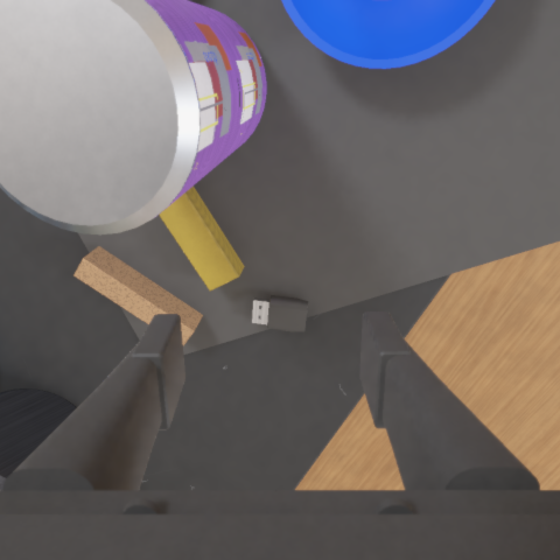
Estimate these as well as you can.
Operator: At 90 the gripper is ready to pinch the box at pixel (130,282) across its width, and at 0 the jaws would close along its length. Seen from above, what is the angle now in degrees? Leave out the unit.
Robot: 35
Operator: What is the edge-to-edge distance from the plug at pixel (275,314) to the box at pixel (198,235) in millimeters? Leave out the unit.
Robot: 18
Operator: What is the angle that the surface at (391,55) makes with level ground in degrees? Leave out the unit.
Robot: 62
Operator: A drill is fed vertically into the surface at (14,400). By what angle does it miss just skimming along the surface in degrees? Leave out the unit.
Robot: 0
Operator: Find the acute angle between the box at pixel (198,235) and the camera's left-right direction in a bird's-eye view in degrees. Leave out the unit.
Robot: 60
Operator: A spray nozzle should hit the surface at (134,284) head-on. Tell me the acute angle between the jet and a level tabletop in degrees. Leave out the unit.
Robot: 1
